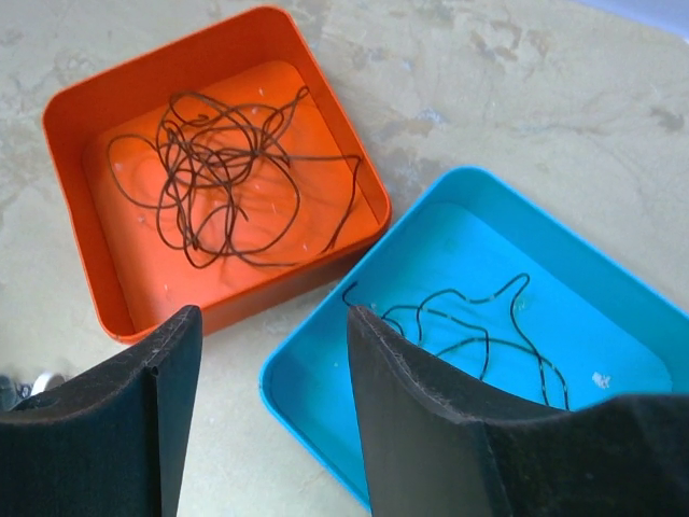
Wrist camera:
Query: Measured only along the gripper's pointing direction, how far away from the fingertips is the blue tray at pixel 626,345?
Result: 5.8 centimetres.
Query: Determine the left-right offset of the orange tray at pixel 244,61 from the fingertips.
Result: Left by 2.4 centimetres.
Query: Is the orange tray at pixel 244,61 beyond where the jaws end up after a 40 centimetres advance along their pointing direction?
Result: No.
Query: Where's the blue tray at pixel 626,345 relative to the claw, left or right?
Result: Right.
